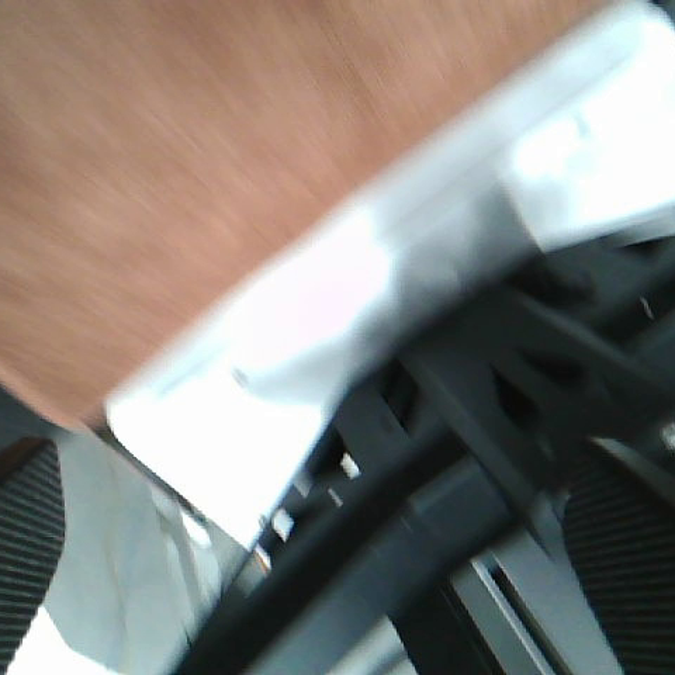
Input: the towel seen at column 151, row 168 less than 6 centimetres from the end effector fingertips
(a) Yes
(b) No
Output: b
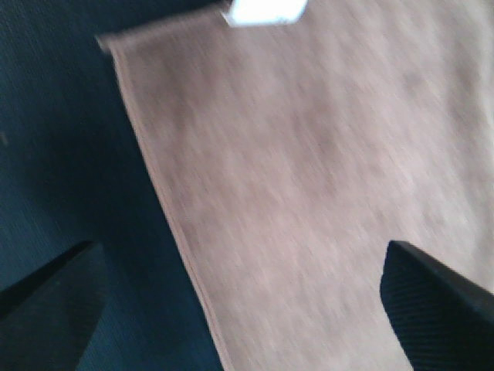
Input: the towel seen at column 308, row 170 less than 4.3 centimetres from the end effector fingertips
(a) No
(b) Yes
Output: a
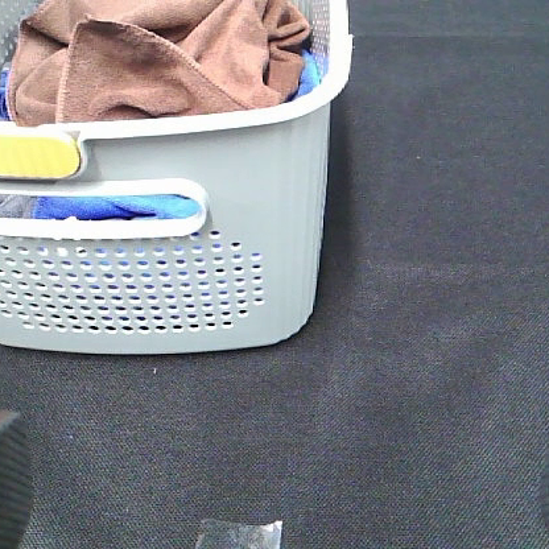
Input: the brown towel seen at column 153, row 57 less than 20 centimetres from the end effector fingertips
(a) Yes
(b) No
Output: b
